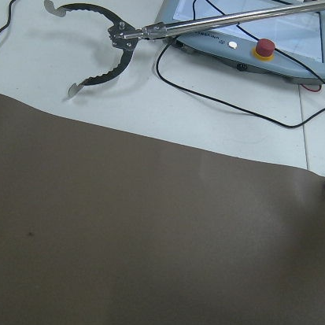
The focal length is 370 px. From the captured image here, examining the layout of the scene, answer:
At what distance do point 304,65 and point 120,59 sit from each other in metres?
0.29

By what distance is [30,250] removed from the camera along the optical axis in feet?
0.87

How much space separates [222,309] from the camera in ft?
0.85

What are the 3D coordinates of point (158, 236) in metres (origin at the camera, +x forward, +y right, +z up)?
(0.285, -0.003, -0.058)

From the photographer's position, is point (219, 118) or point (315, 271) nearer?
point (315, 271)

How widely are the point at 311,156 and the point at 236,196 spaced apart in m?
0.25

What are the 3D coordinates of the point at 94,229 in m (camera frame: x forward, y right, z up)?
(0.281, -0.051, -0.051)

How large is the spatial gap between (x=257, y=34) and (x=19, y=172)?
48.0cm

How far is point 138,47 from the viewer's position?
1.944ft

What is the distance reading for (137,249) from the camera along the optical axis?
27.6 cm

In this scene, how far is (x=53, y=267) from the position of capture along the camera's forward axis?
0.850 feet

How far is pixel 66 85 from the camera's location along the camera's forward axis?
1.698ft

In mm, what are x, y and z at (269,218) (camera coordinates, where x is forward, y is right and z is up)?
(310, 92, -49)

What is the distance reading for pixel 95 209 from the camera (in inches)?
11.47

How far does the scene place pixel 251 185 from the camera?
0.33 meters

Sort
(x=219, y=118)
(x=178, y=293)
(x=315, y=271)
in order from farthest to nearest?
(x=219, y=118) > (x=315, y=271) > (x=178, y=293)

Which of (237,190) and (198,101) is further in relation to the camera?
(198,101)

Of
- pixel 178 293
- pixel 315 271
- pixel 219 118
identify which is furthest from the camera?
pixel 219 118

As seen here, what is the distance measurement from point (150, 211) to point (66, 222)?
0.07 m

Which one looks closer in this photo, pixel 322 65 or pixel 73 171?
pixel 73 171

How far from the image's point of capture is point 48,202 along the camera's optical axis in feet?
0.94

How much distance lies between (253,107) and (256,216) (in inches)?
11.13

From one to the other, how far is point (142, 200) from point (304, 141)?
325 millimetres
